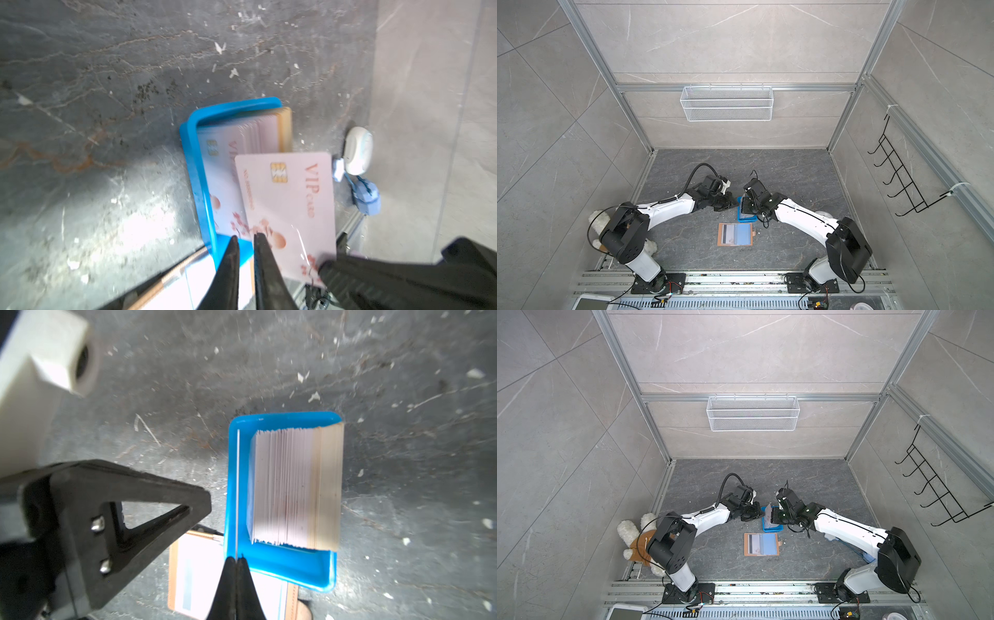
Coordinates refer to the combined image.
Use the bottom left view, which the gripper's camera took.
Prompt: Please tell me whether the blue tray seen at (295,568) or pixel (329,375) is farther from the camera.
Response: Pixel (329,375)

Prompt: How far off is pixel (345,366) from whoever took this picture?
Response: 17.6 cm

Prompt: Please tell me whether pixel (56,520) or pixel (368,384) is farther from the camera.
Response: Pixel (368,384)

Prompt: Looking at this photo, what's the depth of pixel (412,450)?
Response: 15.9 cm

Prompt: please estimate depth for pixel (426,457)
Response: 15.6 cm

